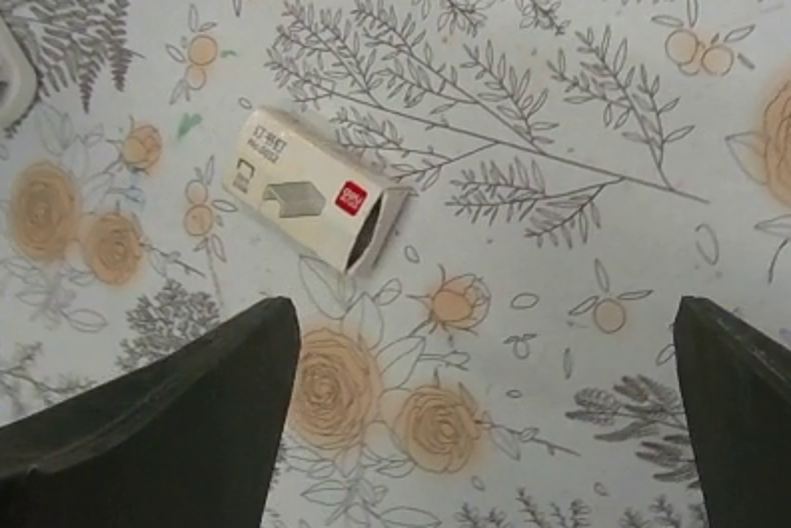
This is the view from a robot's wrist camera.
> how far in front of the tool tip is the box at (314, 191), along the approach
7.6 cm ahead.
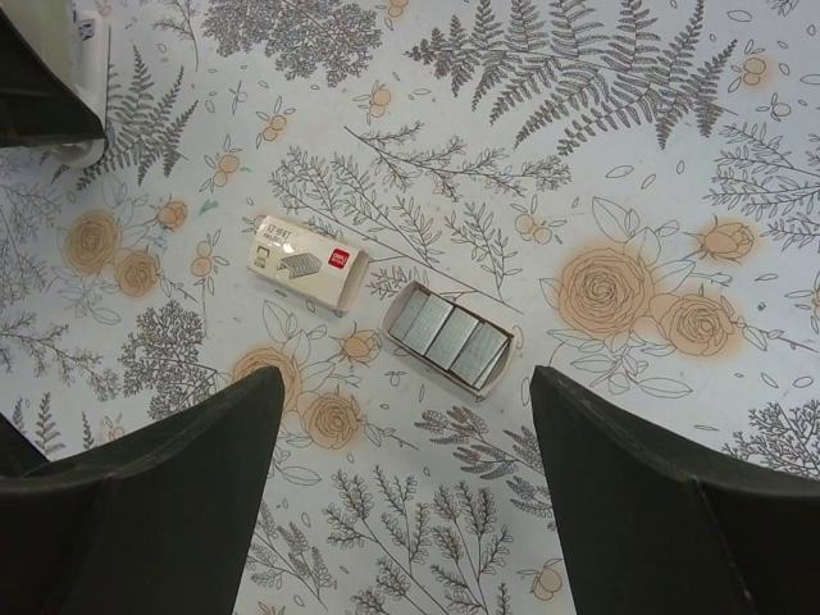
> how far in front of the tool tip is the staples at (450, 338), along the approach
5.6 cm ahead.
